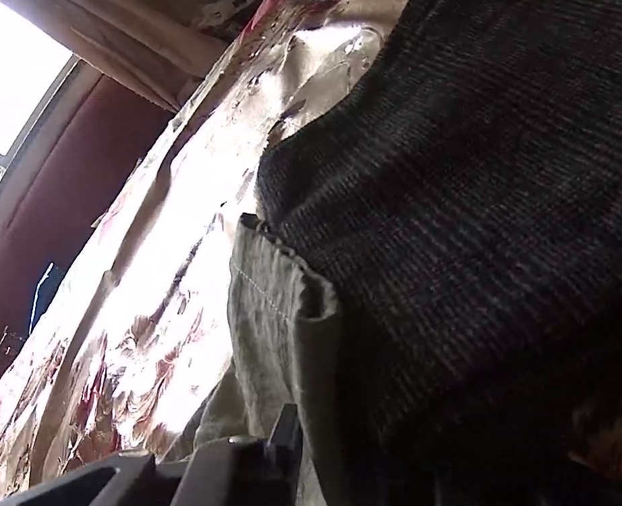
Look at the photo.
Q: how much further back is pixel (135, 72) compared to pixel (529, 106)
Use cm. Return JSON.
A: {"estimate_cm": 174.0}
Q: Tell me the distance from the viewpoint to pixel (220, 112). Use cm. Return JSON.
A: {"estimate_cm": 62.9}
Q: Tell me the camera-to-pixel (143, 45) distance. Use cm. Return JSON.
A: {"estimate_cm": 187.2}
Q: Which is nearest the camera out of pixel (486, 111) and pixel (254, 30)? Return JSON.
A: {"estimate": "pixel (486, 111)"}
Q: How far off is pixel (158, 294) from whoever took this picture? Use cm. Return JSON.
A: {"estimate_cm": 43.3}
